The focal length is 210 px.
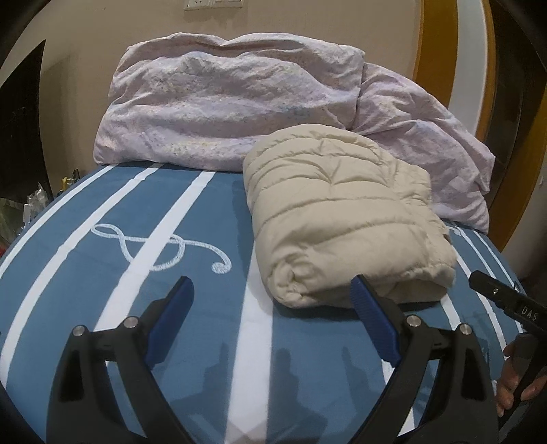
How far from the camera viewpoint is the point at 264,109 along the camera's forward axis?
37.5 centimetres

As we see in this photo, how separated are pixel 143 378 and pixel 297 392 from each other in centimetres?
12.9

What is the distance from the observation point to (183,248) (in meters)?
0.226

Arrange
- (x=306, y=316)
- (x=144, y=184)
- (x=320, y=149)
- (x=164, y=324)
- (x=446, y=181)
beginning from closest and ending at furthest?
(x=164, y=324) < (x=306, y=316) < (x=320, y=149) < (x=144, y=184) < (x=446, y=181)

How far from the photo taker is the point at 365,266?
151 mm

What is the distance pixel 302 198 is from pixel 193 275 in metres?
0.134

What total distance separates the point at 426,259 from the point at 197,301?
22.2 centimetres

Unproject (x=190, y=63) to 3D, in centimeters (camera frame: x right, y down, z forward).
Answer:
(-17.7, -34.5, 33.3)

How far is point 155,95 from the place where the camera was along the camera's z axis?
347 mm

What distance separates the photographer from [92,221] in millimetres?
228

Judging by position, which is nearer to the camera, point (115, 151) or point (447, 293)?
point (447, 293)

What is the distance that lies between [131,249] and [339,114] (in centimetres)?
46.0

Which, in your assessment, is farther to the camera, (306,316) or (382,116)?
(382,116)

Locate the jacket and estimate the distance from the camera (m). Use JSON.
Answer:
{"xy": [345, 218], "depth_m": 0.173}

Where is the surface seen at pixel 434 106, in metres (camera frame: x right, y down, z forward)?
(0.400, -0.289, 0.342)

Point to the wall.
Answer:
[102,27]

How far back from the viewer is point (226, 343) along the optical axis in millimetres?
149

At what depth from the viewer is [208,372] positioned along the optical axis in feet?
0.411

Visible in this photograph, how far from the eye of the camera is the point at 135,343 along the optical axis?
0.055 m

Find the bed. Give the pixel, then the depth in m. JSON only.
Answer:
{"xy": [102, 273], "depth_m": 0.168}
